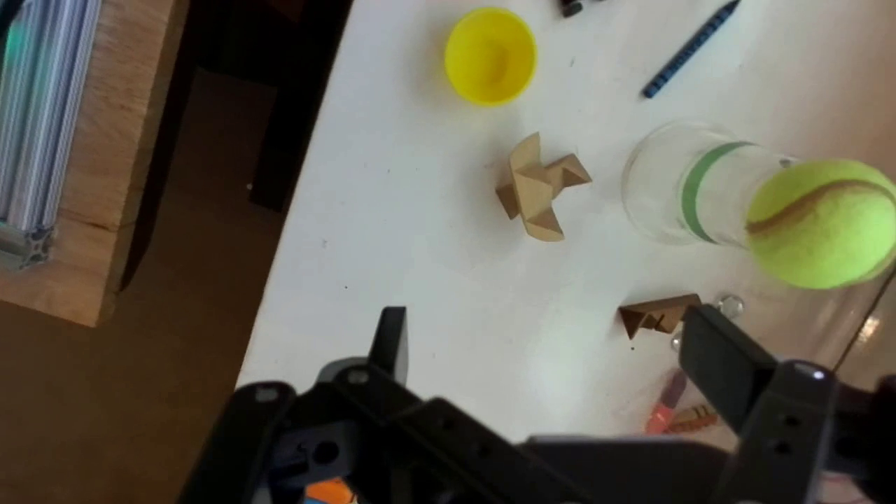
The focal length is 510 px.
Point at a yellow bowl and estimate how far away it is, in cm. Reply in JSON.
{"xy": [490, 57], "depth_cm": 34.9}
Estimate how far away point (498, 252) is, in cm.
39.0
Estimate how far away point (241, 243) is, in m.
1.30
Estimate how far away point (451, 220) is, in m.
0.38
